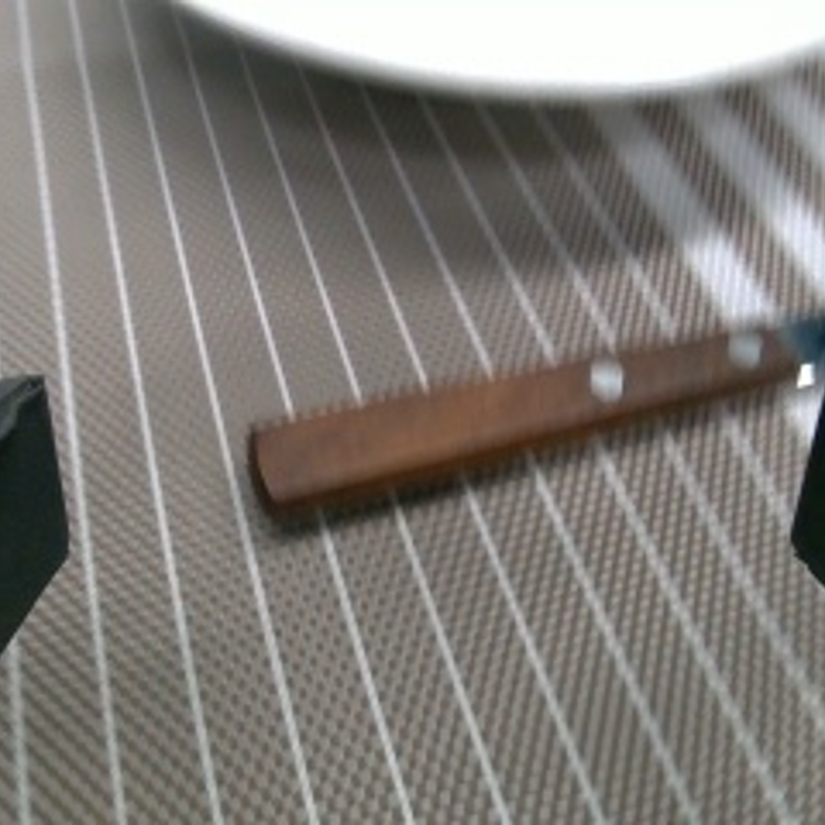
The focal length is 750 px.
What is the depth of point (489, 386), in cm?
13.3
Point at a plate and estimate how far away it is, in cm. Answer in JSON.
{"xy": [668, 46], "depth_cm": 14.4}
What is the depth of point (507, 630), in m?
0.118
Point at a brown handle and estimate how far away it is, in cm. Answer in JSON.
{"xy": [338, 455], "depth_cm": 12.4}
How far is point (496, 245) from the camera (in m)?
0.158
